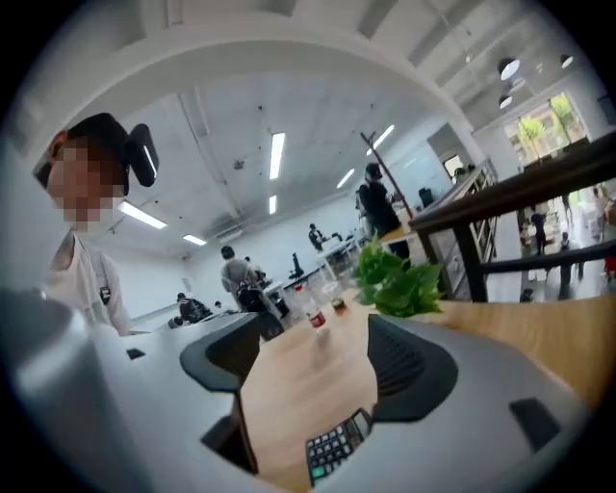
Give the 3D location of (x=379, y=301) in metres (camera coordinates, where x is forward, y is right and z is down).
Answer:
(0.299, 0.156, 0.130)

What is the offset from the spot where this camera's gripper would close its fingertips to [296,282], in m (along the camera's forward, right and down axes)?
(5.414, -0.531, 1.430)

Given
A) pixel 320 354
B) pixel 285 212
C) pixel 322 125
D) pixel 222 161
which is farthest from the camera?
pixel 285 212

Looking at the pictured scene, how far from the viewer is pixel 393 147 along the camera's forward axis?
4.249 m

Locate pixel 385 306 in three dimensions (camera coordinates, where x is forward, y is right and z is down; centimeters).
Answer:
(30.3, 17.4, 14.5)

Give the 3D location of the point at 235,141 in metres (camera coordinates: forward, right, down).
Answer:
(2.394, -1.529, -2.096)

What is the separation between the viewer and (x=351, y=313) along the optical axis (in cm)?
61.1

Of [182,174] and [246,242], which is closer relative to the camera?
[182,174]

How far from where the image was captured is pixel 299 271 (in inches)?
208.11

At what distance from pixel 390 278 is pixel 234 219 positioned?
5803mm

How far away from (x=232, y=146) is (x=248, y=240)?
146.23 inches

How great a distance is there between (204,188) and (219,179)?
45.3 centimetres

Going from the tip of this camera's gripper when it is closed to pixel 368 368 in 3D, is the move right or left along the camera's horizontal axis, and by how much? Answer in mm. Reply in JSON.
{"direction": "right", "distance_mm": 158}

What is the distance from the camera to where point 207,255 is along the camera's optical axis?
16.037ft

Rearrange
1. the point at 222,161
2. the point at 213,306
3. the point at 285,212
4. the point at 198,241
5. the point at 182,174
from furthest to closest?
the point at 285,212 > the point at 213,306 > the point at 198,241 > the point at 222,161 > the point at 182,174

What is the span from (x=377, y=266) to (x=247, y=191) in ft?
16.282

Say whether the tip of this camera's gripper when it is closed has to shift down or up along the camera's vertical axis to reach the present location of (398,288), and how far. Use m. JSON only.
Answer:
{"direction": "down", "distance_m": 0.049}

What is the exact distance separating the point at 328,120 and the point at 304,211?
3.798 m

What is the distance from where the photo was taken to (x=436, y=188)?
3669mm

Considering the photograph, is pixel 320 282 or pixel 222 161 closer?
pixel 222 161

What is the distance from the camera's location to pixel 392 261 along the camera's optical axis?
329mm

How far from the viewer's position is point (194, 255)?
4775 millimetres

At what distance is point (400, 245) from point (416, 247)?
5.460 feet

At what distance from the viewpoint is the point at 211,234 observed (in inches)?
189.81

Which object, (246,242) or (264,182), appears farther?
(246,242)

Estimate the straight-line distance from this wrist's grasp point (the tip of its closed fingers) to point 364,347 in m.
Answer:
0.422

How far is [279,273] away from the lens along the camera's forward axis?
5.615 metres
